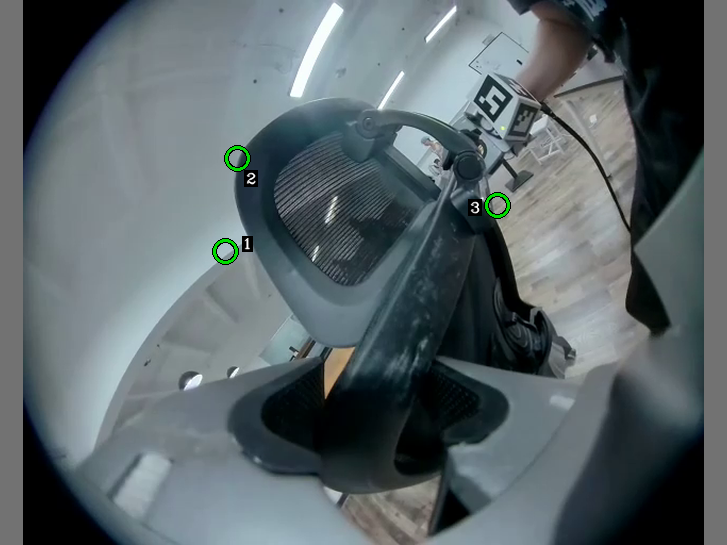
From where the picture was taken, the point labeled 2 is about 1.74 meters away.
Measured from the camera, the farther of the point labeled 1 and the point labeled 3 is the point labeled 3.
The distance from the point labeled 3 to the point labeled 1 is 3.57 meters.
